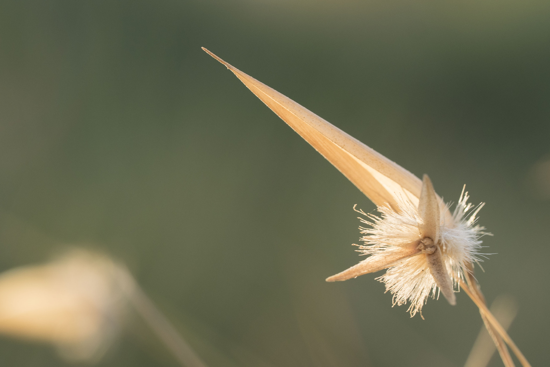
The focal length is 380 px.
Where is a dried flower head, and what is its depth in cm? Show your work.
Pixel: (401, 207)
Endpoints: (203, 49), (454, 302)
Apparent span = √((454 − 203)² + (302 − 49)²) = 356 px
Actual span ≈ 3.3 cm
Distance from the camera = focal length × actual span / apparent span = 380 × 3.3 / 356 = 3.5 cm
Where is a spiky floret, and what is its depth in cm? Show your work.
Pixel: (416, 266)
Endpoints: (359, 251), (483, 229)
Apparent span = √((483 − 359)² + (251 − 229)²) = 126 px
Actual span ≈ 1.2 cm
Distance from the camera = focal length × actual span / apparent span = 380 × 1.2 / 126 = 3.6 cm
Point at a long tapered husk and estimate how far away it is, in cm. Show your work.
Pixel: (341, 148)
Endpoints: (202, 47), (451, 221)
Apparent span = √((451 − 202)² + (221 − 47)²) = 304 px
Actual span ≈ 2.9 cm
Distance from the camera = focal length × actual span / apparent span = 380 × 2.9 / 304 = 3.6 cm
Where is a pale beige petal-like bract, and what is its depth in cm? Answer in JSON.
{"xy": [378, 262], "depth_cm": 3.4}
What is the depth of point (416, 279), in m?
0.04
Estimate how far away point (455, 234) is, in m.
0.04
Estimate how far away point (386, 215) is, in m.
0.04
